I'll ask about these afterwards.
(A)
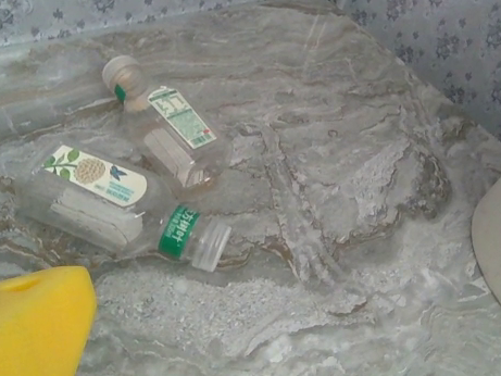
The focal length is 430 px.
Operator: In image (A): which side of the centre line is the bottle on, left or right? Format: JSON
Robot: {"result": "left"}
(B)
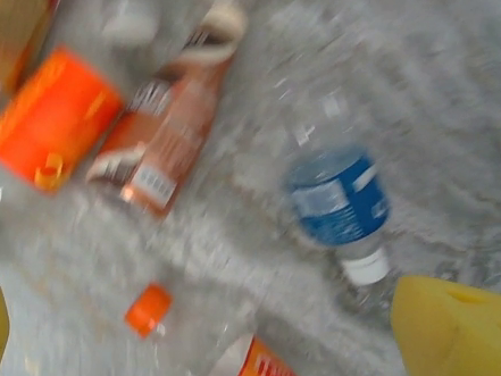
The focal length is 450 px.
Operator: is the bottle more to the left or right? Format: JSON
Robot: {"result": "right"}
